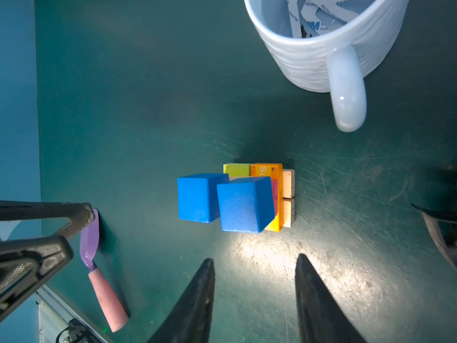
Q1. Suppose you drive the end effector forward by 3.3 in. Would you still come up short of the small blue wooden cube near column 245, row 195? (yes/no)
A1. no

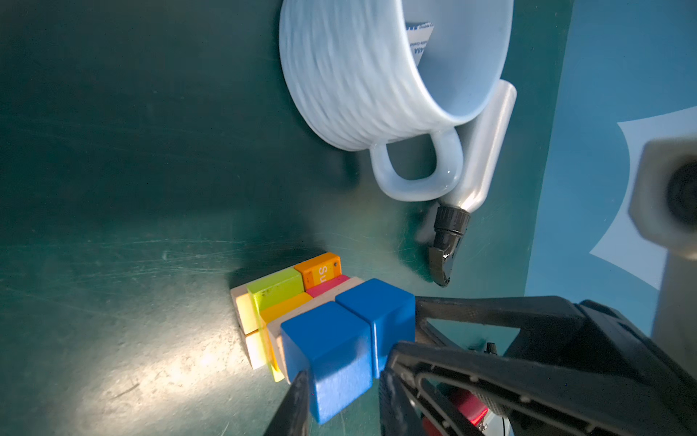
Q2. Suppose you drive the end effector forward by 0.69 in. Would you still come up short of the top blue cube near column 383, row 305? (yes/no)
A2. yes

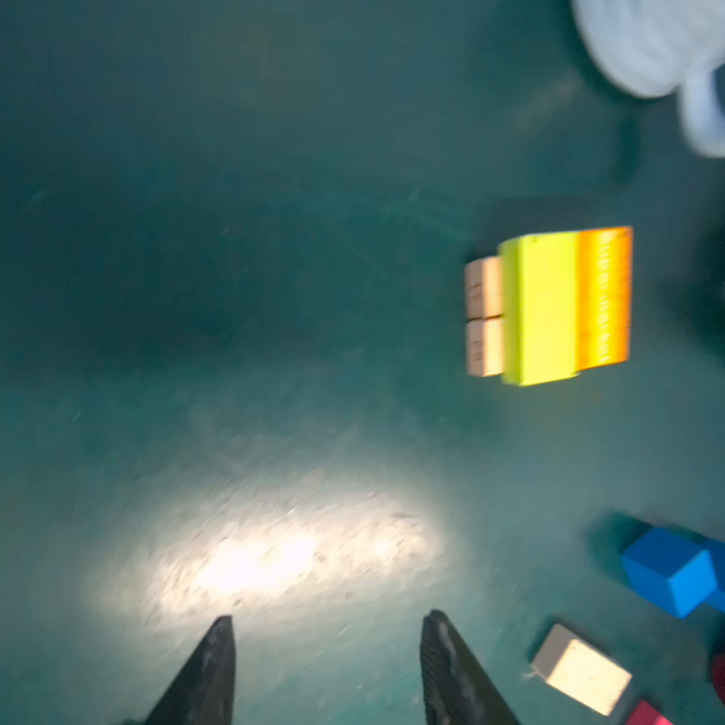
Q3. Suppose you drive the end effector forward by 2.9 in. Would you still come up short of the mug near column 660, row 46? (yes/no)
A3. yes

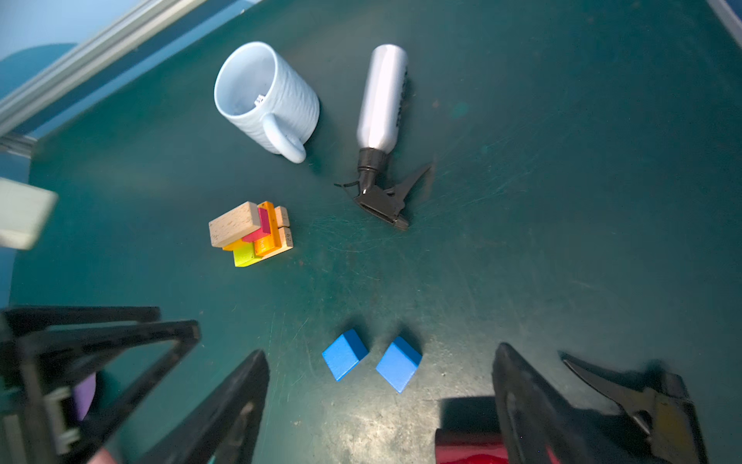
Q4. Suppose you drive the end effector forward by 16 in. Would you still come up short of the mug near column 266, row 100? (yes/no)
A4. no

